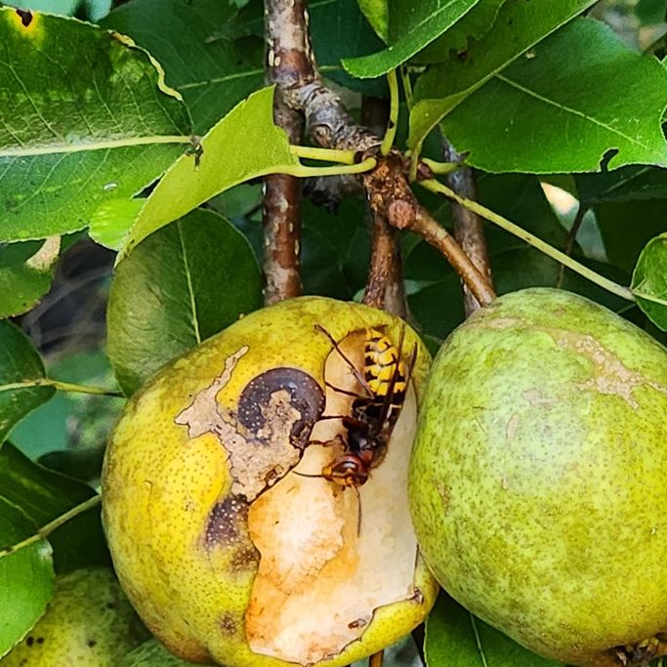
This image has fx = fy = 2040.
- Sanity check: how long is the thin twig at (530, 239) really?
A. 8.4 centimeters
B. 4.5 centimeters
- B
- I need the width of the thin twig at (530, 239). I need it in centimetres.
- 0.2 centimeters
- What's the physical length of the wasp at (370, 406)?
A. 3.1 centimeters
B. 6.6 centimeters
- A
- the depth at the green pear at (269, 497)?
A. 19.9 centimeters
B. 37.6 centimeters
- B
